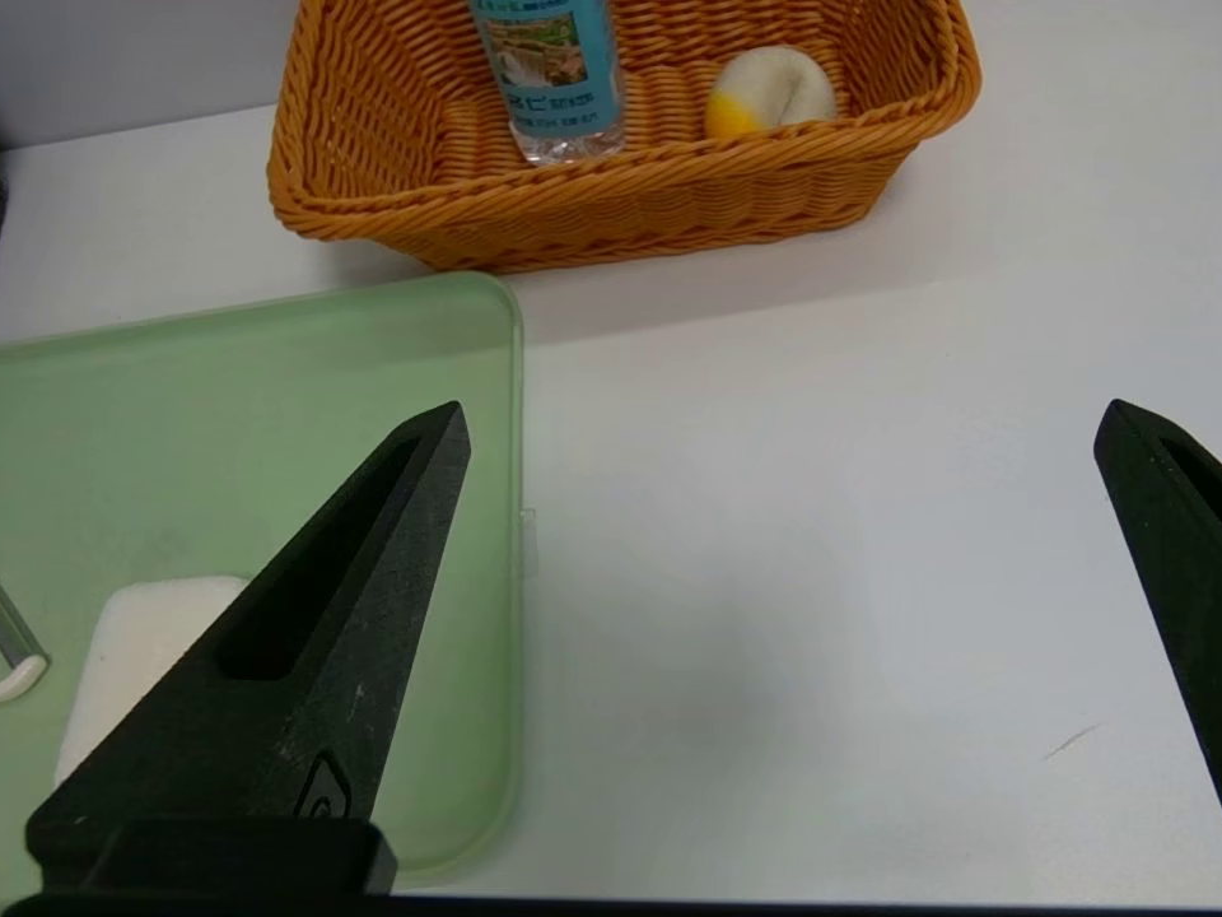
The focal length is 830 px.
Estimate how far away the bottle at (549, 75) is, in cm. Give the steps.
Real size ≈ 5.7 cm
Edges: (499, 84), (618, 63)
Apparent size = √((618 − 499)² + (84 − 63)²) = 121 px
Depth = focal length × real size / apparent size = 830 × 5.7 / 121 = 39.1 cm
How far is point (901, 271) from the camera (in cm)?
39.4
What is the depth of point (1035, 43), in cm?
45.3
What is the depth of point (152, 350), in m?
0.423
